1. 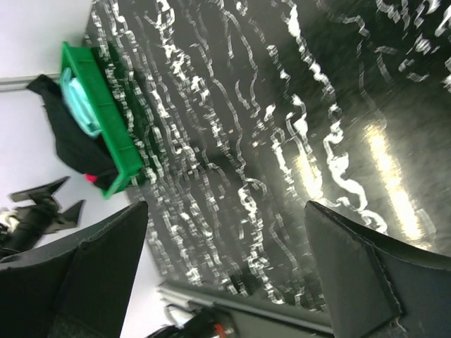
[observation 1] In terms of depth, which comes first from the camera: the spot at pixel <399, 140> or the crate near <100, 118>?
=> the spot at pixel <399, 140>
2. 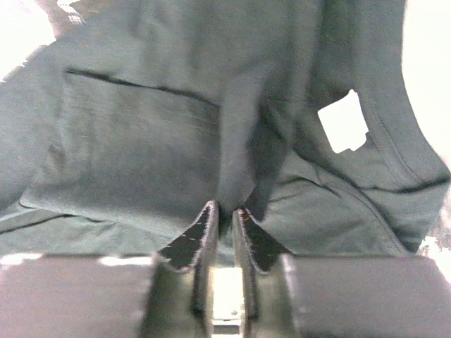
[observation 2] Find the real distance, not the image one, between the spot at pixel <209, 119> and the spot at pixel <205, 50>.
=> 4.9 cm
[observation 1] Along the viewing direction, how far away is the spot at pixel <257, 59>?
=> 33.7 cm
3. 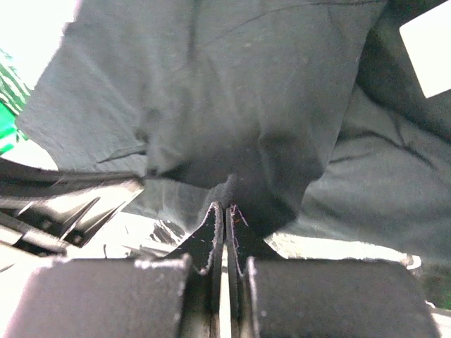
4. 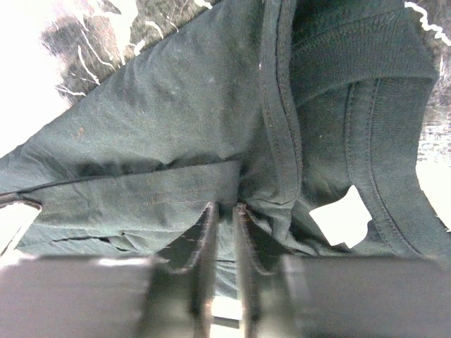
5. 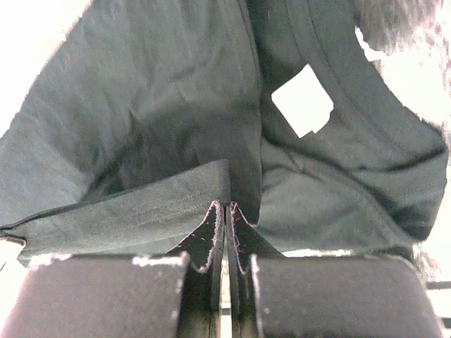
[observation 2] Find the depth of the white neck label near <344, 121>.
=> 18.2 cm
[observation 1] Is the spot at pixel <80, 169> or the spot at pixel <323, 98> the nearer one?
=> the spot at pixel <323, 98>
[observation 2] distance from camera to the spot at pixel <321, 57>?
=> 16.9 cm
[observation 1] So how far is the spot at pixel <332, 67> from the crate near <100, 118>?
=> 55.2 cm
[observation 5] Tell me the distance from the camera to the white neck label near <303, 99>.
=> 16.3 cm
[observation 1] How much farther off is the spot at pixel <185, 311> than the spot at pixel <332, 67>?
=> 47.9 cm
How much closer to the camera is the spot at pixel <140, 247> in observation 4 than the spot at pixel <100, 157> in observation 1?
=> 36.8 cm
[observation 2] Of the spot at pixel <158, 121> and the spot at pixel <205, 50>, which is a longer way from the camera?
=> the spot at pixel <158, 121>
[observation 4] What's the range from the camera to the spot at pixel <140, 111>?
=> 14.2 cm
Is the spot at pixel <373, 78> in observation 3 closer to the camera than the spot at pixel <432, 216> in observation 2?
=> yep
